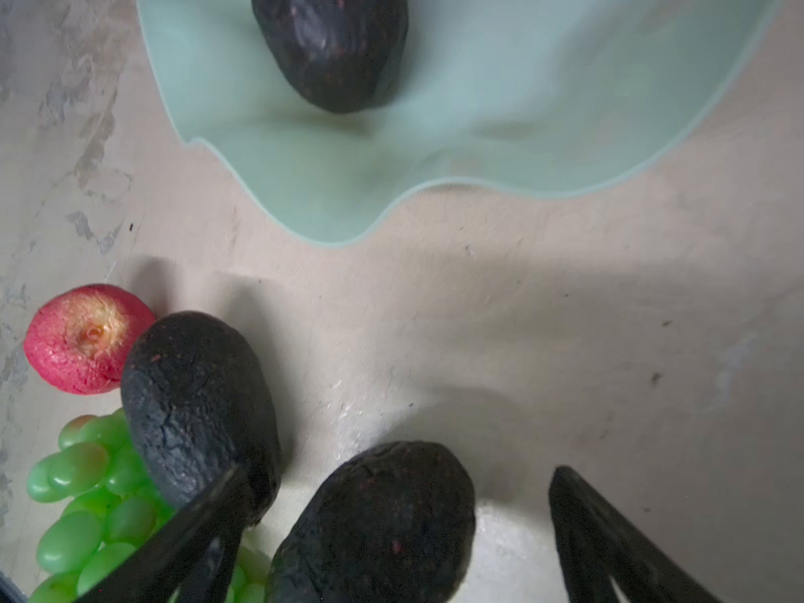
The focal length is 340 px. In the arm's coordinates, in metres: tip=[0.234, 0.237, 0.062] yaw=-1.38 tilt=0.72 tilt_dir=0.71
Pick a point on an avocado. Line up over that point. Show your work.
Avocado: at (198, 402)
Where the gripper would land: (409, 477)
Error right in the picture ≈ -0.086 m
Error up in the picture ≈ 0.019 m
Picture right, in the arm's axes = (cos(yaw), sin(yaw)) = (cos(-1.38), sin(-1.38)) = (0.190, -0.982)
Picture up, in the arm's axes = (-sin(yaw), cos(yaw)) = (0.982, 0.190)
Move = error right × picture right + error up × picture up = -0.086 × (0.190, -0.982) + 0.019 × (0.982, 0.190) = (0.002, 0.088) m
Target = tip + move = (0.234, 0.237) + (0.002, 0.088) = (0.236, 0.325) m
Length of the move = √(0.002² + 0.088²) = 0.088 m
Lined up already (within 0.02 m)? 0.088 ≥ 0.02, so no
